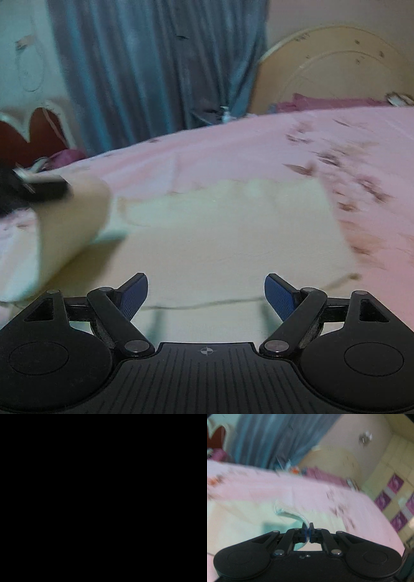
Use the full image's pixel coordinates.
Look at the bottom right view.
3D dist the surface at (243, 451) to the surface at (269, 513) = 1.3 m
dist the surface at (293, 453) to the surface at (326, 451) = 0.6 m
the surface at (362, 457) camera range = 1.8 m
